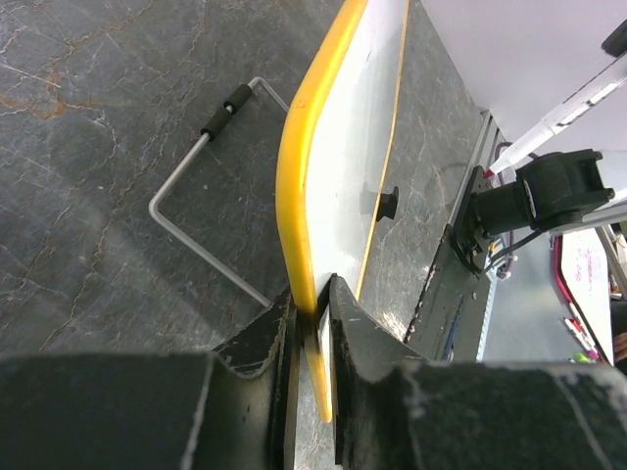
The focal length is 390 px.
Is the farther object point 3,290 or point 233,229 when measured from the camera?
point 233,229

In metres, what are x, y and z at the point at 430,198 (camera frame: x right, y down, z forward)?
(0.136, -0.046, 0.470)

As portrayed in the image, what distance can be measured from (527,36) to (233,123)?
0.60 m

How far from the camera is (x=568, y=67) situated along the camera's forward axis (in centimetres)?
64.4

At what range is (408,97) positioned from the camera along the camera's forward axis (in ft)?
1.64

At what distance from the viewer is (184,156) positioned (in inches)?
9.57

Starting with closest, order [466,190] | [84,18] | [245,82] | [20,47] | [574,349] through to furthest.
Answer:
1. [20,47]
2. [84,18]
3. [245,82]
4. [466,190]
5. [574,349]

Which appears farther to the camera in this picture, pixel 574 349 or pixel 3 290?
pixel 574 349

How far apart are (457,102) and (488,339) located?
0.38 metres

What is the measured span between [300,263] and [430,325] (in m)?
0.31

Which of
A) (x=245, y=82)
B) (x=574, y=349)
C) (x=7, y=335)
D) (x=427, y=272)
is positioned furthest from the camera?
(x=574, y=349)

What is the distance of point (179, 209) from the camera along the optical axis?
231 millimetres

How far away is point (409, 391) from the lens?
3.6cm

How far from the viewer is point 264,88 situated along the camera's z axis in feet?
1.02

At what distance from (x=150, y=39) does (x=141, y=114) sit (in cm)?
5.7

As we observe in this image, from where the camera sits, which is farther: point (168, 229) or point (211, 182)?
point (211, 182)

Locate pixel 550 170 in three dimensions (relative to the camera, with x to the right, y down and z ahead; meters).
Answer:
(0.267, -0.076, 0.442)

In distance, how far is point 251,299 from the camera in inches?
9.84

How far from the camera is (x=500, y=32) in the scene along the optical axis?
2.107 ft

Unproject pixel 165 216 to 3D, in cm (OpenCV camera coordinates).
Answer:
(-9.0, -1.1, 22.3)

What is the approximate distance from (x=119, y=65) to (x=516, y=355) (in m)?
0.56

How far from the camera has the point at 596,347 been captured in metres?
0.80

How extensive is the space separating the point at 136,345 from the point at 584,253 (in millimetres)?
1040
